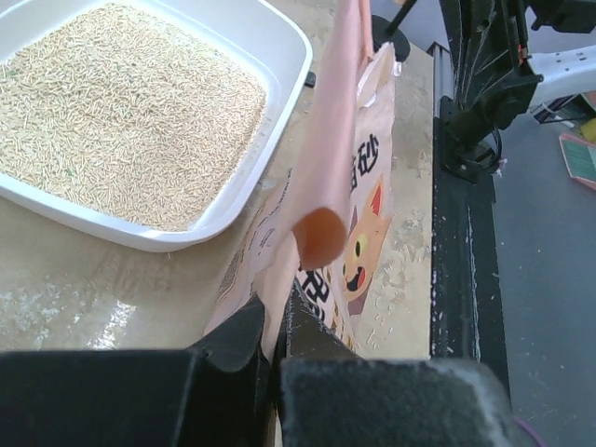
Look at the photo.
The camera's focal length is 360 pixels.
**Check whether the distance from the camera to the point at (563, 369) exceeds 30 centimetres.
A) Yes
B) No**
A

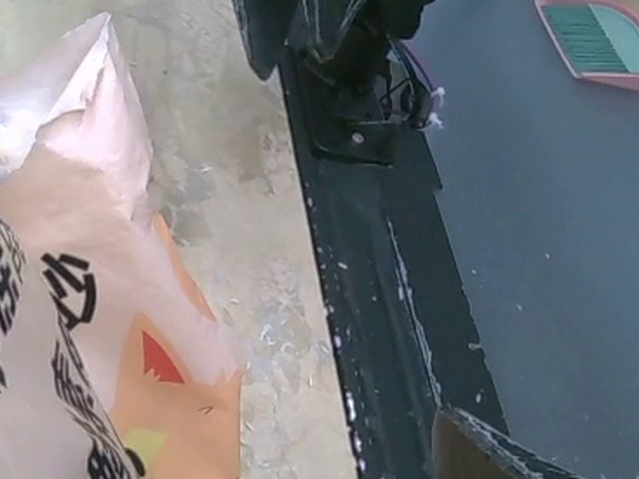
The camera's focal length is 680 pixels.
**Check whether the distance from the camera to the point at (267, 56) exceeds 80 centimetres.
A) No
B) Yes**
A

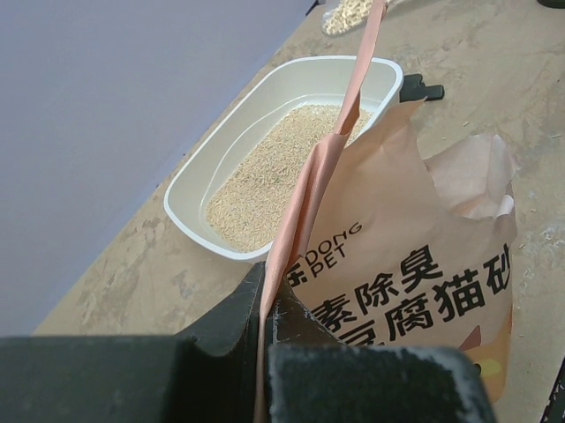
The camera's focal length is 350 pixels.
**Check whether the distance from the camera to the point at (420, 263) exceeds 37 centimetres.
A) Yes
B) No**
B

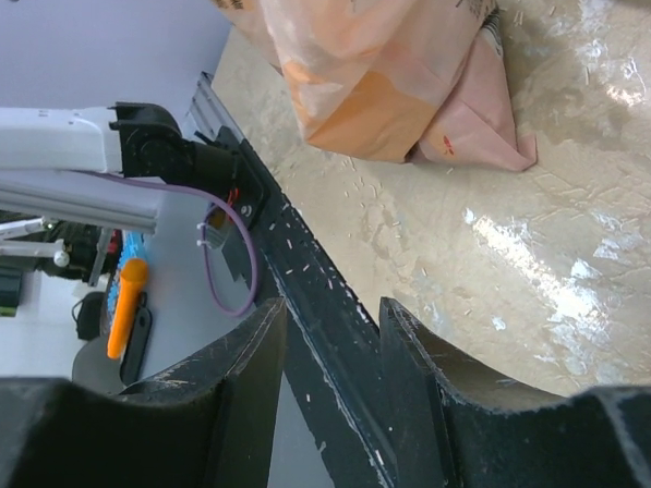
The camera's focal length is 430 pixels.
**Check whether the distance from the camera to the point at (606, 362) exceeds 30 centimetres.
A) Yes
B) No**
B

